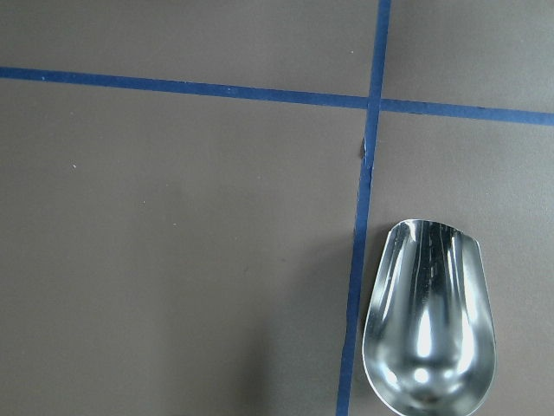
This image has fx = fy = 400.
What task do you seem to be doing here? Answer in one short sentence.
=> It isn't certain, but I may be about to pick up the shiny metal scoop.
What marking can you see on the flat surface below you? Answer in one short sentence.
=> Blue lines cross each other on the grey surface.
What distance is the spot at [235, 40] from the camera at in cm? Round it. Answer in JSON.
=> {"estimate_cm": 34}
Tell me the distance from the viewpoint to the spot at [50, 162]. Use cm. Round it. Answer in JSON.
=> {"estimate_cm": 35}
How far from the camera would you say the spot at [15, 379] is in cm? Round it. Answer in JSON.
=> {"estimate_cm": 35}
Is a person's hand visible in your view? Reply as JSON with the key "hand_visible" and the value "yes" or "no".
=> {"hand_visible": "no"}
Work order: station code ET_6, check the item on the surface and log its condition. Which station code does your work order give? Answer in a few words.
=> ET_6
Depth reading at the metal scoop @ [428, 325] in cm? Round it. Answer in JSON.
=> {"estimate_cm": 31}
